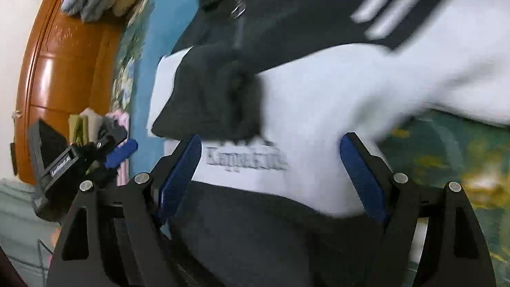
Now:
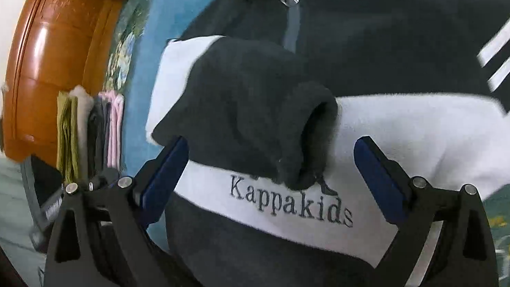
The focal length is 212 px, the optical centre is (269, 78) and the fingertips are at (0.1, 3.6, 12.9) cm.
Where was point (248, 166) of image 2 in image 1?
[217, 136]
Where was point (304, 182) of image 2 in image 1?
[253, 140]
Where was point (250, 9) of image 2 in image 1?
[215, 24]
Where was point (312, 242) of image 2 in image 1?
[265, 190]
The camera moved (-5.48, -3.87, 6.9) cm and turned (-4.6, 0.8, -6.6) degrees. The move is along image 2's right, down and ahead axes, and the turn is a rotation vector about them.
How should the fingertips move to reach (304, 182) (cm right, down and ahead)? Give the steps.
Same point in image 1: (253, 140)
Lens distortion: too large to triangulate
Estimated depth ≈ 13.9 cm
Right of the camera ≈ 2.5 cm
Down from the camera ≈ 7.5 cm
From the fingertips = (right, down, depth) − fingertips = (2.5, 7.5, 13.9) − (0.1, 3.6, 12.9) = (2.4, 3.9, 1.0) cm
Between the fingers? no
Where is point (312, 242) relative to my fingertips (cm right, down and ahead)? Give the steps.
Same point in image 1: (265, 190)
Lens distortion: too large to triangulate
Estimated depth ≈ 13.4 cm
Right of the camera ≈ 3.5 cm
Down from the camera ≈ 13.5 cm
From the fingertips = (right, down, depth) − fingertips = (3.5, 13.5, 13.4) − (0.1, 3.6, 12.9) = (3.4, 9.9, 0.5) cm
Between the fingers? no
